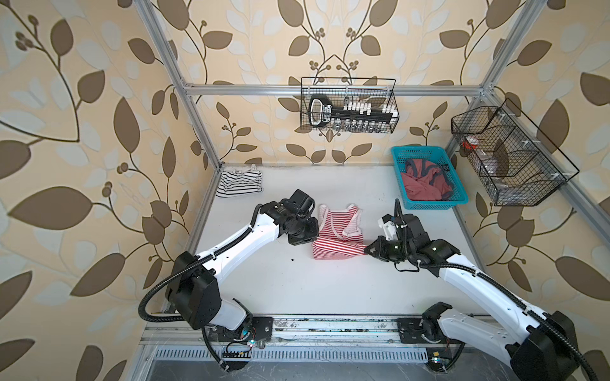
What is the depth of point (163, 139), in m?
0.85
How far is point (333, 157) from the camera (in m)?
1.23
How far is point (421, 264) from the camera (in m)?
0.58
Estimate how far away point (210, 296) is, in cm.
42.2
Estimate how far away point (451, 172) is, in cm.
106.6
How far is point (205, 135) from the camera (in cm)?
110.1
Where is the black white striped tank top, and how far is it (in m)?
(233, 181), 1.132 m
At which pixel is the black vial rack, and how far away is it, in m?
(355, 116), 0.849 m
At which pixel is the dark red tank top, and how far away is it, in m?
(423, 180), 1.081 m
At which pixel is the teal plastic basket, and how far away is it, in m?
(429, 180), 1.089 m
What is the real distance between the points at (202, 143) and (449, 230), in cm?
118.4
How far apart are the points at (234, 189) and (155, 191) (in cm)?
34.0
